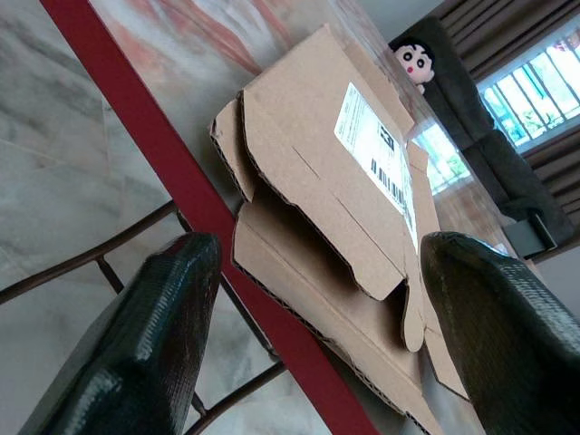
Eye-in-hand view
> So is the cardboard at (345, 191) further from the camera than 40 centimeters, would you say? Reply YES or NO.
NO.
> What's the camera depth reading for the spot at pixel (44, 41)?
The camera's distance to the spot at pixel (44, 41) comes out to 104.3 centimeters.
> Depth order question: does the spot at pixel (164, 142) come after the spot at pixel (73, 133) going away from the camera? Reply YES or NO.
NO.
> How far off is the spot at pixel (306, 294) from whoever took this picture?
Measured from the camera, the spot at pixel (306, 294) is 12.2 centimeters away.
> If you stretched a string from the cardboard at (345, 191) straight to the spot at pixel (348, 346), how long would it be?
The estimated distance from the spot at pixel (348, 346) to the cardboard at (345, 191) is 6.5 centimeters.
